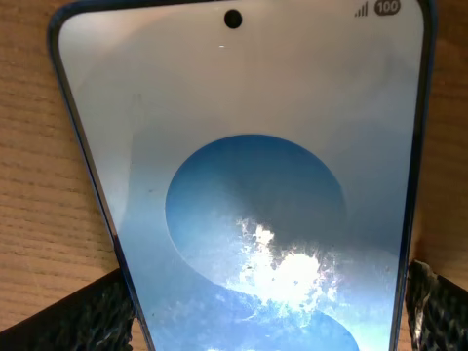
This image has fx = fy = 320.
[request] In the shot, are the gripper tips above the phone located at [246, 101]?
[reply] nope
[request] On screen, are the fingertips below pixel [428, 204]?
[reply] yep
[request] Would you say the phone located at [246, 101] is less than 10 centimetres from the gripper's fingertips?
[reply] yep
